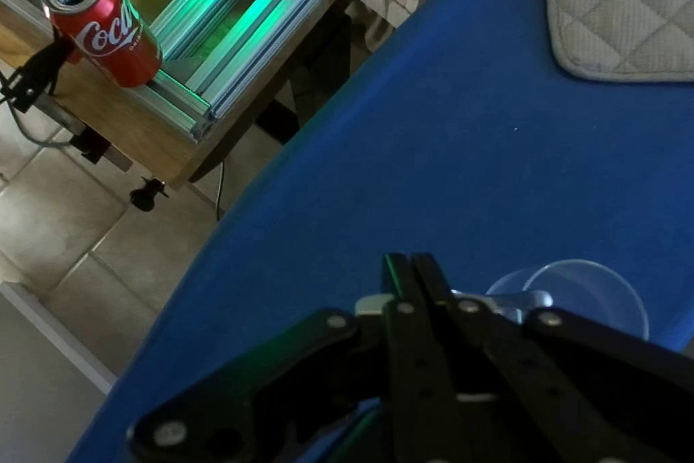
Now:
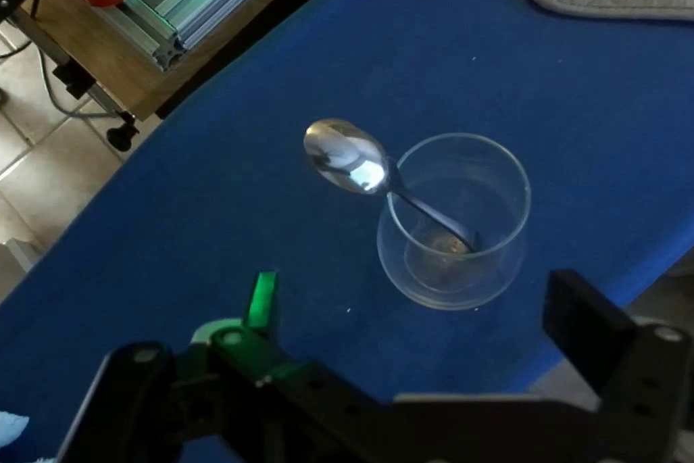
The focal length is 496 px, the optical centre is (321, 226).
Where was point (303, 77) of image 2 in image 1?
[359, 158]
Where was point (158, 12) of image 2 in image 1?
[189, 87]
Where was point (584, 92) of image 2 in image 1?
[620, 156]
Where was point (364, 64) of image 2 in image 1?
[415, 141]
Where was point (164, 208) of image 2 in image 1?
[246, 302]
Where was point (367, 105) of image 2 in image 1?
[423, 182]
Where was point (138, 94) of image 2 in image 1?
[173, 167]
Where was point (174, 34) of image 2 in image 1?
[208, 109]
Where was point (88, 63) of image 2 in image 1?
[114, 136]
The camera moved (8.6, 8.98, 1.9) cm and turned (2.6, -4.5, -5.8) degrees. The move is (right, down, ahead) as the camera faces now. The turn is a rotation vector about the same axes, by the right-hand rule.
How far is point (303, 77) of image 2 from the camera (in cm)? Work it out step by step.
In image 1: (359, 158)
Lens distortion: small
Corrected for the turn = (359, 158) rotated by (-2.6, 4.5, 5.8) degrees = (404, 186)
Disparity in y = 186 - 77 = 109 px
Pixels from centre = 186 - 226 = -40 px
Depth = (focal length * move down - pixels from centre * move ahead) / disparity = (496 * 8.98 - (-40) * 1.9) / 109 = (4454.08 - (-76)) / 109 = 4530.08 / 109 = 41.6 cm
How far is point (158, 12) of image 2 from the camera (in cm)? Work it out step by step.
In image 1: (189, 87)
Lens distortion: small
Corrected for the turn = (189, 87) rotated by (-2.6, 4.5, 5.8) degrees = (244, 103)
Disparity in y = 103 - 12 = 91 px
Pixels from centre = 103 - 226 = -123 px
Depth = (focal length * move down - pixels from centre * move ahead) / disparity = (496 * 8.98 - (-123) * 1.9) / 91 = (4454.08 - (-233.7)) / 91 = 4687.78 / 91 = 51.5 cm
